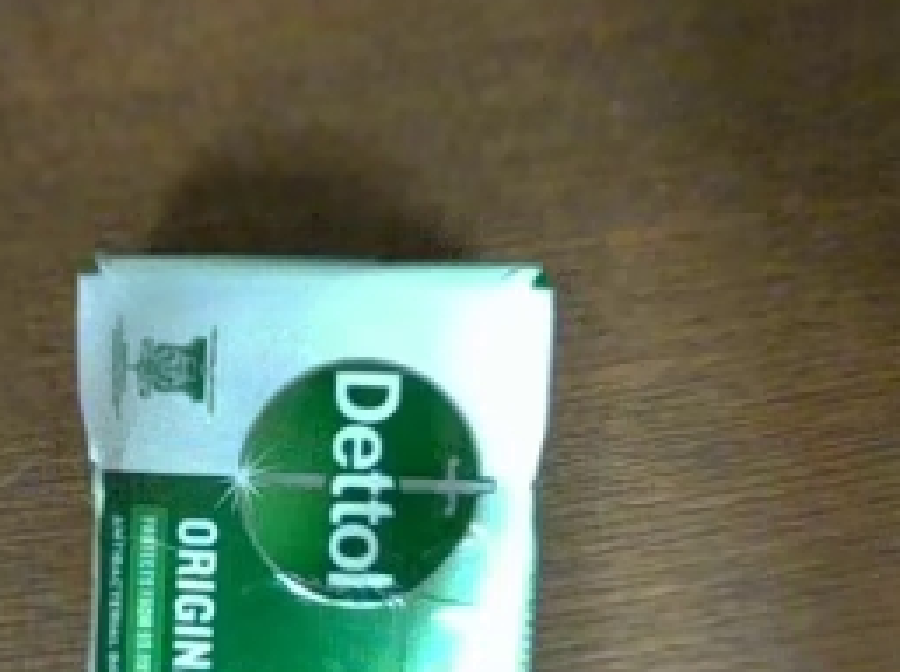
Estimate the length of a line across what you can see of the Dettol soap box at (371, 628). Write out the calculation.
Actual span ≈ 5.0 cm
Opposite edges: (96, 622), (526, 632)
Span in the image = √((526 − 96)² + (632 − 622)²) = 430 px
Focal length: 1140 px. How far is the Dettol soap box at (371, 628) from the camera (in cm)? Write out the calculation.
Depth = focal length × actual span ÷ span in the image = 1140 × 5.0 ÷ 430 = 13.3 cm
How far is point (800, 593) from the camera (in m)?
0.16
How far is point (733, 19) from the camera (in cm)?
15.8
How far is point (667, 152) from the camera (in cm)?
15.8
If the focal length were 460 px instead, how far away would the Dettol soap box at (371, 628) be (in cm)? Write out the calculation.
Depth = focal length × actual span ÷ span in the image = 460 × 5.0 ÷ 430 = 5.3 cm
